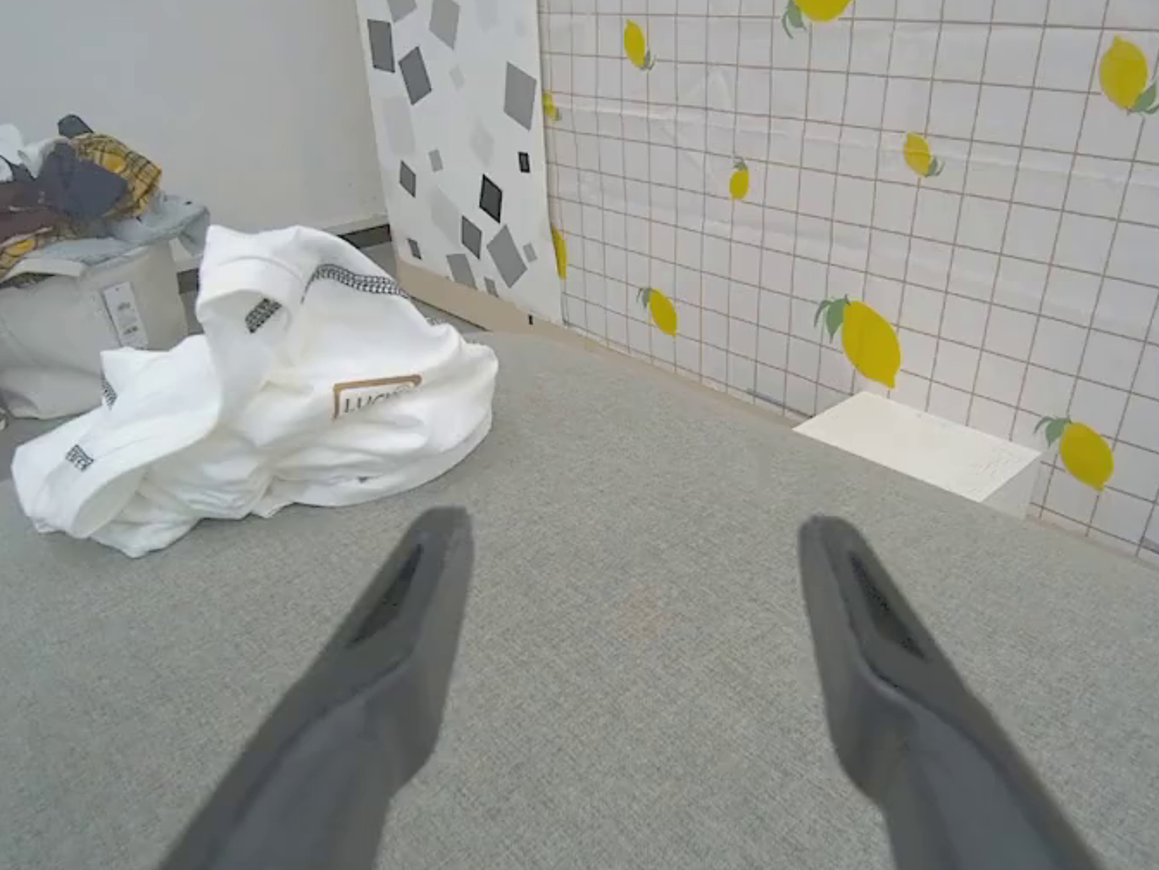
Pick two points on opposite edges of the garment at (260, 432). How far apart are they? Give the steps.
Actual size ≈ 16.8 cm
Edge pixels: (161, 546), (392, 281)
Apparent size = √((392 − 161)² + (546 − 281)²) = 352 px
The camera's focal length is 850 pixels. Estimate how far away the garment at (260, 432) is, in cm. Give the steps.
Depth = focal length × actual size / apparent size = 850 × 16.8 / 352 = 40.6 cm
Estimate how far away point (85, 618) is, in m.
0.364
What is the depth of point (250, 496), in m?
0.406
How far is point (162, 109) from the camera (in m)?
1.800
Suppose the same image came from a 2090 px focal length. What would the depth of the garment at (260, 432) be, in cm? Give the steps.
Depth = focal length × actual size / apparent size = 2090 × 16.8 / 352 = 99.8 cm
